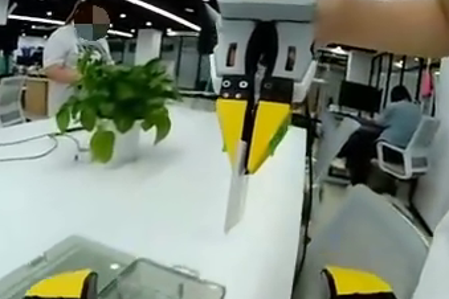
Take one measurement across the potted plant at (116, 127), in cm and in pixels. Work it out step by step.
Physical size ≈ 26.4 cm
Opposite edges: (115, 162), (118, 64)
Size in pixels = √((118 - 115)² + (162 - 64)²) = 98 px
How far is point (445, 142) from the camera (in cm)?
185.4
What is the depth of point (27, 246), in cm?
34.7
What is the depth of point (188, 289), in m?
0.299
